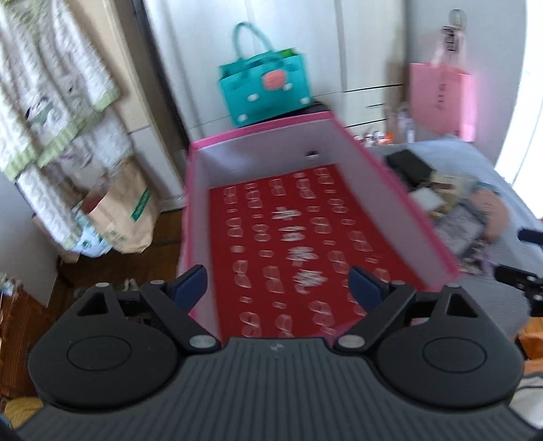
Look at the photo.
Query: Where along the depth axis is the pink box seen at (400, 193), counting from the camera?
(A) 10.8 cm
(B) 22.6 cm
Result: (B) 22.6 cm
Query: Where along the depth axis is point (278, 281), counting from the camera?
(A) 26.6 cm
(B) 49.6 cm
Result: (A) 26.6 cm
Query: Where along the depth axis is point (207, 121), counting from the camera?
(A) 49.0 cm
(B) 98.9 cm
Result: (B) 98.9 cm
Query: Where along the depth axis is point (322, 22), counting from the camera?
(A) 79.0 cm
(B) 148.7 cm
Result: (A) 79.0 cm
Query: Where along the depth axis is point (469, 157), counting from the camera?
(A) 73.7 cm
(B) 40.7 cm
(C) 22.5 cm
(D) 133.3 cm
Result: (B) 40.7 cm
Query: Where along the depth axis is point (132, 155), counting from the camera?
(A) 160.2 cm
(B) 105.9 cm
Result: (B) 105.9 cm
